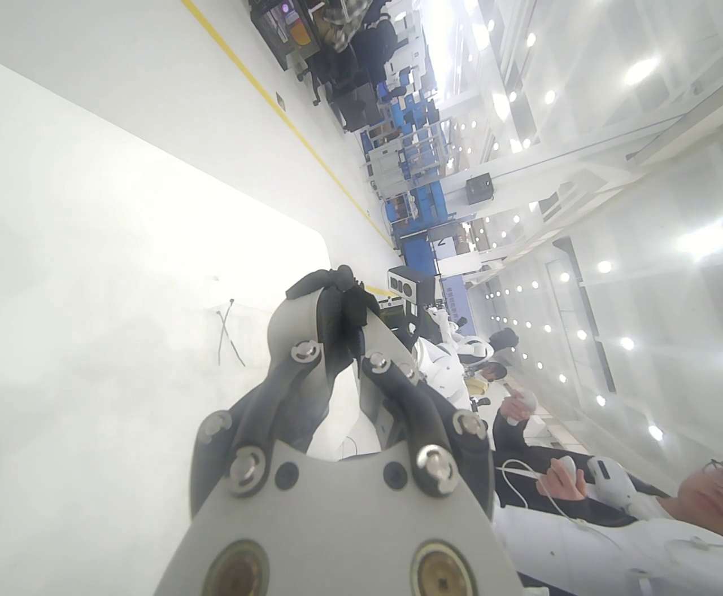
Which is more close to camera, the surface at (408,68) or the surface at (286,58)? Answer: the surface at (286,58)
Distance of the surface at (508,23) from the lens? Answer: about 14.2 ft
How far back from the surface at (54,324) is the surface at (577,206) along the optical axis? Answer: about 13.9 ft
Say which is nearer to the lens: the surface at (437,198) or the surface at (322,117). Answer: the surface at (322,117)
